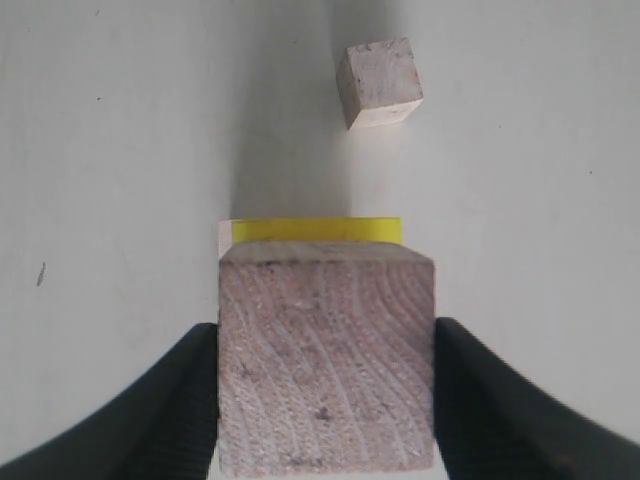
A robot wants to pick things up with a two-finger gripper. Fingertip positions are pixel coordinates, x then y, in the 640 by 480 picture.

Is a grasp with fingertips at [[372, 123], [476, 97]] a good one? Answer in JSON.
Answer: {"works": false, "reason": "finger_hits_object"}

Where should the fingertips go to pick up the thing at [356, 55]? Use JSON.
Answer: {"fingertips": [[316, 97], [426, 88]]}

